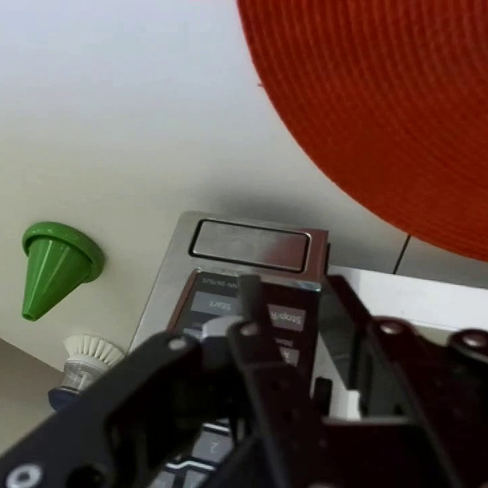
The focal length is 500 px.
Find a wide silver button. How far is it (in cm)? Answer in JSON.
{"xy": [249, 245], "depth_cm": 28.1}
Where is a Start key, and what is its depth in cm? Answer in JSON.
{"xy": [213, 303], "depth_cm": 25.8}
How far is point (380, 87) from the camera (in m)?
0.234
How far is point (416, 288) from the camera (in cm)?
29.1
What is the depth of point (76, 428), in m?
0.092
